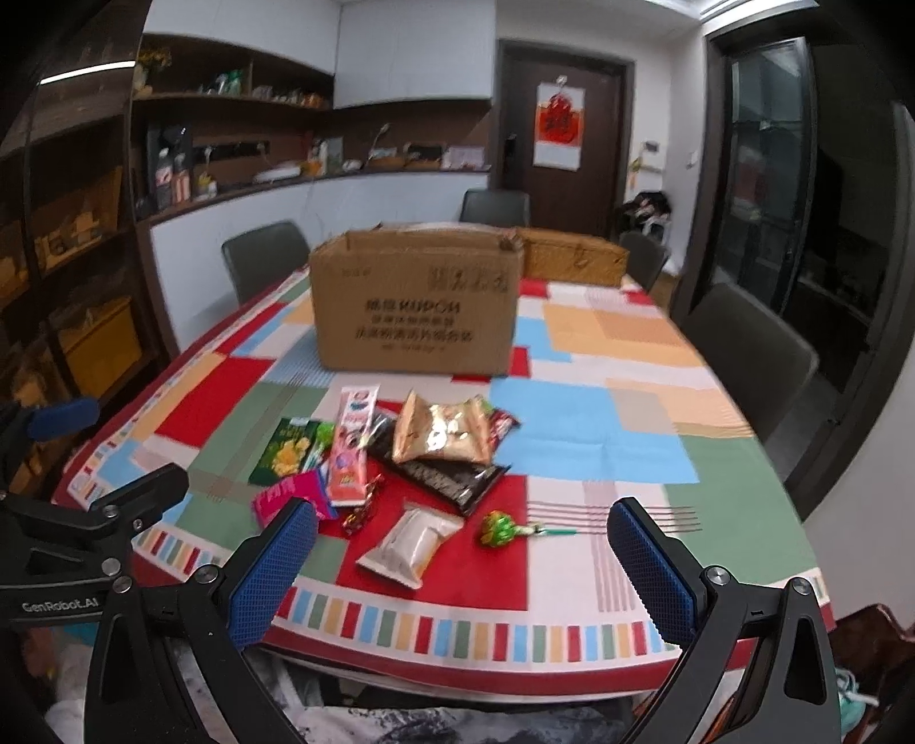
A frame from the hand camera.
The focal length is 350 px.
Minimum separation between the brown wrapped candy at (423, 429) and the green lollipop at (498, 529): 52 mm
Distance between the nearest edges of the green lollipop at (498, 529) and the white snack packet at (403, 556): 15 mm
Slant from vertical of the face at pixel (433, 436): 53°
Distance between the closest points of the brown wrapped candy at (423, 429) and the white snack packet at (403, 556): 45 mm
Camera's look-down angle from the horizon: 33°
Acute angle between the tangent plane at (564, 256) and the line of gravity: 3°
